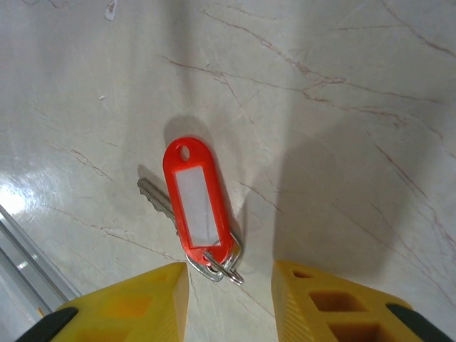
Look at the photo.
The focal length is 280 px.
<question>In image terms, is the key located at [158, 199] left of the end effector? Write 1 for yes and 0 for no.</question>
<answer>1</answer>
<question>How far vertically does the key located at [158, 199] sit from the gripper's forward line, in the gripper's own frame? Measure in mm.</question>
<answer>Up by 11 millimeters.</answer>
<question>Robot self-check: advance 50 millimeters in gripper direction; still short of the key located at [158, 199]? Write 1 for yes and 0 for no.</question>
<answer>0</answer>
